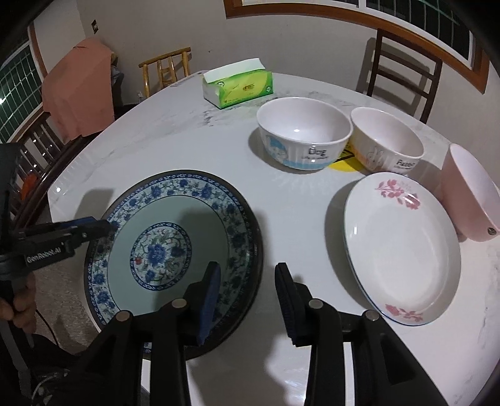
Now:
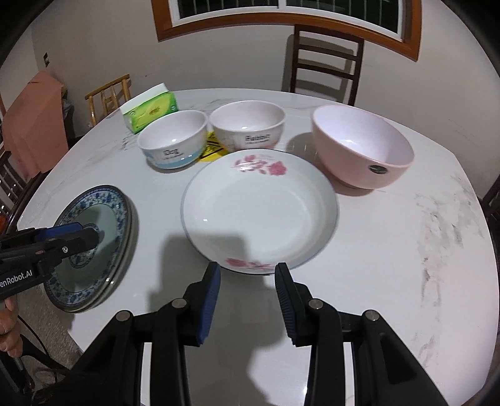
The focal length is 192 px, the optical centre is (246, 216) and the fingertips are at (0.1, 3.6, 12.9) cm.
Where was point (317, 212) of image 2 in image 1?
[442, 258]
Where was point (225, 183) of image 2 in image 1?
[372, 207]
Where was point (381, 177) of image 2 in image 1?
[488, 236]
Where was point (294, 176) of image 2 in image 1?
[426, 215]
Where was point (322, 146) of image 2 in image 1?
[454, 191]
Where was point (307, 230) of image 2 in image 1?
[434, 276]
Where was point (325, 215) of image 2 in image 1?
[448, 263]
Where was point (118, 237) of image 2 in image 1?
[236, 258]
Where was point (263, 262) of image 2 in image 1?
[408, 308]
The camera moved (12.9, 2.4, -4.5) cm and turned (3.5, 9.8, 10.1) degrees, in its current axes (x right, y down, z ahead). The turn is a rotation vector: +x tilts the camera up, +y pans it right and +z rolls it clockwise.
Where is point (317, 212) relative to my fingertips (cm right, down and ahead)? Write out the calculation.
Same point in image 1: (442, 258)
Lens distortion: too large to triangulate
Depth ≈ 20.9 cm
Right of the camera ≈ 8.1 cm
Down from the camera ≈ -0.4 cm
Offset = (right, down, depth) − fingertips = (8.1, -0.4, 20.9) − (0.1, 3.6, 12.9) = (8.0, -4.0, 8.0) cm
Between the fingers? no
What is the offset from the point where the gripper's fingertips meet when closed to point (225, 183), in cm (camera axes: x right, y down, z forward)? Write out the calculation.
Same point in image 1: (372, 207)
Lens distortion: too large to triangulate
Depth ≈ 24.8 cm
Right of the camera = (x − centre x) × depth / focal length = (225 − 246) × 24.8 / 192 = -2.7 cm
Down from the camera = (y − centre y) × depth / focal length = (183 − 216) × 24.8 / 192 = -4.3 cm
Offset = (right, down, depth) − fingertips = (-2.7, -4.3, 24.8) − (0.1, 3.6, 12.9) = (-2.8, -7.9, 11.9) cm
Between the fingers? no
